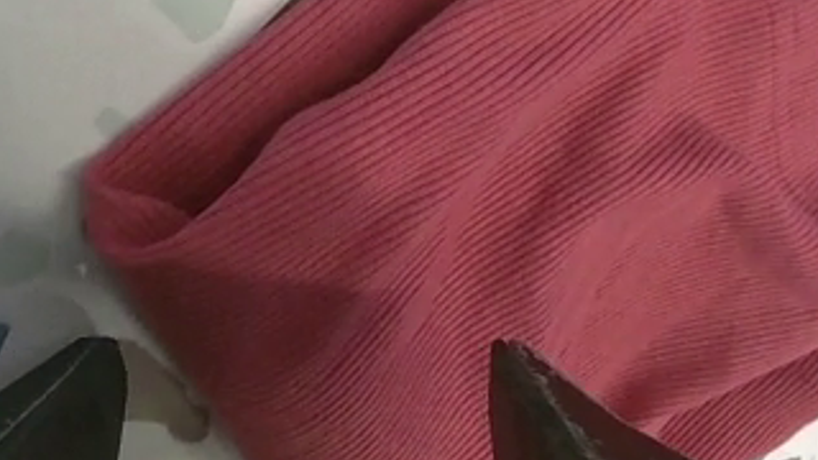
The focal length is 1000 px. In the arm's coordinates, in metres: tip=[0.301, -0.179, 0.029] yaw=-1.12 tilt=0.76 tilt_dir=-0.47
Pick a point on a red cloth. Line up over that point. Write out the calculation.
Red cloth: at (642, 111)
Going straight down, the gripper lands at: (280, 343)
Offset right in the picture ≈ 0.086 m
Offset up in the picture ≈ 0.021 m
Picture right, in the arm's axes = (cos(yaw), sin(yaw)) = (cos(-1.12), sin(-1.12)) = (0.436, -0.900)
Picture up, in the arm's axes = (-sin(yaw), cos(yaw)) = (0.900, 0.436)
Move = offset right × picture right + offset up × picture up = 0.086 × (0.436, -0.900) + 0.021 × (0.900, 0.436) = (0.056, -0.068) m
Target = tip + move = (0.301, -0.179) + (0.056, -0.068) = (0.357, -0.247) m
Distance to move = √(0.056² + (-0.068)²) = 0.088 m
Lined up before the move (within 0.02 m)? 0.088 ≥ 0.02, so no
